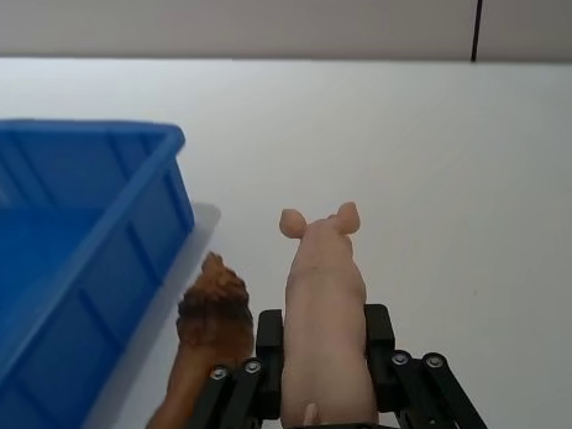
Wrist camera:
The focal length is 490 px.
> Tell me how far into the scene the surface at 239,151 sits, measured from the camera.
40.6cm
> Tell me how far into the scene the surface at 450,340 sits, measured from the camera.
25.3cm
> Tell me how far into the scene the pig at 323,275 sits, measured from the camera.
16.8cm
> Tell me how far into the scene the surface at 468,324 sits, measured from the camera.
25.8cm
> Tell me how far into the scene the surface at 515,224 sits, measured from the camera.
30.4cm
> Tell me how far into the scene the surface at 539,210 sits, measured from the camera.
31.0cm
